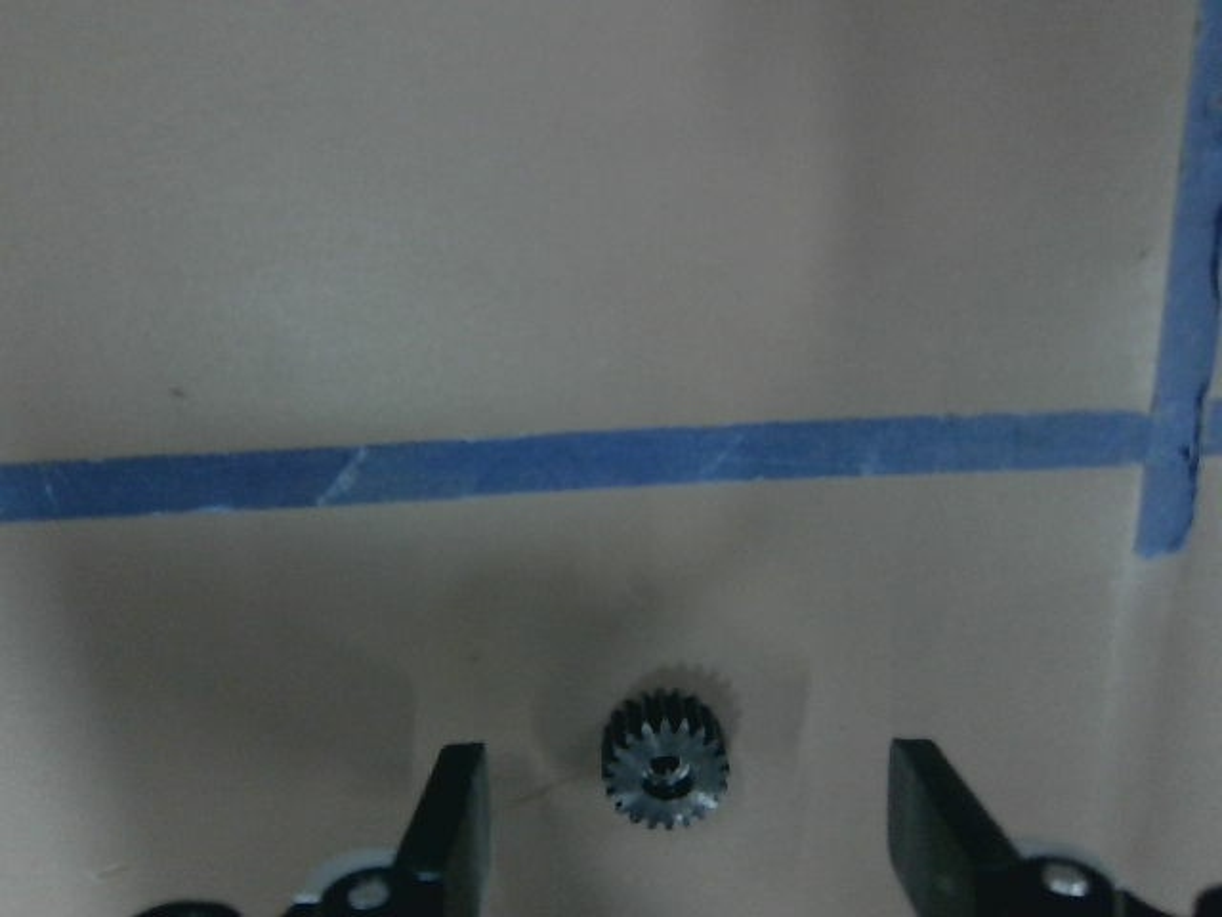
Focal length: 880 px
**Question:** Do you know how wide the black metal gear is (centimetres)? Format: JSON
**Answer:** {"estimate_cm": 2.2}

